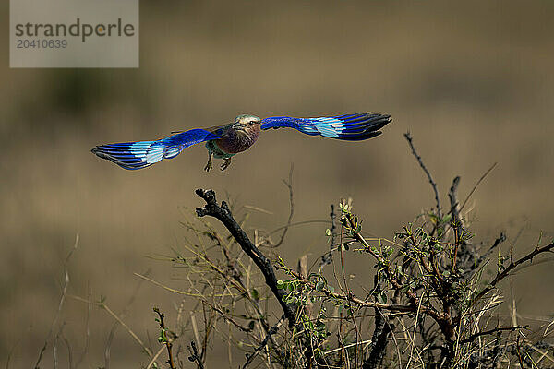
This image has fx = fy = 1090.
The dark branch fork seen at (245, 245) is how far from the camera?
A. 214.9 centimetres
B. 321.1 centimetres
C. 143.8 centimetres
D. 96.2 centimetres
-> A
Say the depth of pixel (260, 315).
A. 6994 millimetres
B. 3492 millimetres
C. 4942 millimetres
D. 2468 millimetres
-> D
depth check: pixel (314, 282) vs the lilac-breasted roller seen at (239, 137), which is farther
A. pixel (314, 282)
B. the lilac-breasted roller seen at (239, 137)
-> A
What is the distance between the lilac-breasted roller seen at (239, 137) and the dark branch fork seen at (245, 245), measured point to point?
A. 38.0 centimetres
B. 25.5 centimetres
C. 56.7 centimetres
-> A
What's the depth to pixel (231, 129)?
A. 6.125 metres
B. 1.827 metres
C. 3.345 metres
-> B
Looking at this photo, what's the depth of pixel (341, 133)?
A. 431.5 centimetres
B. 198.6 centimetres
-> B
